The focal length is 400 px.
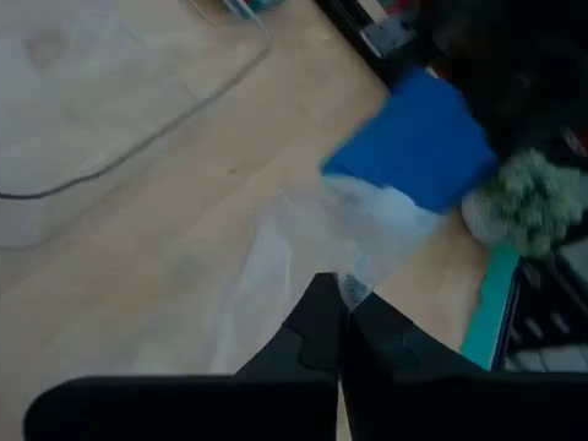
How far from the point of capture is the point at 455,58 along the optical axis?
0.531ft

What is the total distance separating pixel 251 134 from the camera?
1.417 ft

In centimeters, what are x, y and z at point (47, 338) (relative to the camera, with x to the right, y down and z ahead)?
(-16.3, 7.8, 26.1)

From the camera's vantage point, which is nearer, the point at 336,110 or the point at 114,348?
the point at 114,348

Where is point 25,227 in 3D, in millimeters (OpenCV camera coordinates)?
(-190, 5, 279)

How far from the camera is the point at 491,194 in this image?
0.523 meters

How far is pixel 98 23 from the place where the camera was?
0.379 m

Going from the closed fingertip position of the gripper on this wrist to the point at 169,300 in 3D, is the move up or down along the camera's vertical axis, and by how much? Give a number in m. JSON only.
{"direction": "down", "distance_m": 0.044}

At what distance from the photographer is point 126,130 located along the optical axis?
1.155 ft

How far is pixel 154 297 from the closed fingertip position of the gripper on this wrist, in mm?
237

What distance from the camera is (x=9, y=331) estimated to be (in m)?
0.251

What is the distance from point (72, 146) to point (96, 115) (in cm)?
3.8

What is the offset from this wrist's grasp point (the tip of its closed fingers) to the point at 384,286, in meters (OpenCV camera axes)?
(0.092, 0.055, 0.342)

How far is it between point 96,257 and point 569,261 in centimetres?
75.8

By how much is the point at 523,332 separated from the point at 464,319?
1.017 ft

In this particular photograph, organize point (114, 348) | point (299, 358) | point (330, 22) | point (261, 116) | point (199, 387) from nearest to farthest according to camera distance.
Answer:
1. point (199, 387)
2. point (299, 358)
3. point (114, 348)
4. point (261, 116)
5. point (330, 22)

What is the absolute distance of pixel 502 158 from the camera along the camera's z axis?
166mm

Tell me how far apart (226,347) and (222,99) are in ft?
0.843

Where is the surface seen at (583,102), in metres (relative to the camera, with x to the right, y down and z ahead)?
(0.112, -0.046, 0.151)

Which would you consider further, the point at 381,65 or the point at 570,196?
the point at 381,65

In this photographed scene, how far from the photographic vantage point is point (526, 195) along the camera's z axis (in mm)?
501

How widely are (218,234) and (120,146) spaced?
11.3cm

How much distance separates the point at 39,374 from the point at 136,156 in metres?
0.184

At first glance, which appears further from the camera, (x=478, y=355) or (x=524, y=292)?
(x=524, y=292)

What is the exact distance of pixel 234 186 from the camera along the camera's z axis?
392 millimetres

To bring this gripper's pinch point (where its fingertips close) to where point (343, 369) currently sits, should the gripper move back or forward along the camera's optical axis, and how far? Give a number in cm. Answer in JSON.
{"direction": "back", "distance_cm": 2.5}

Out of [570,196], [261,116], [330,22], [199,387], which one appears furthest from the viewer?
[330,22]
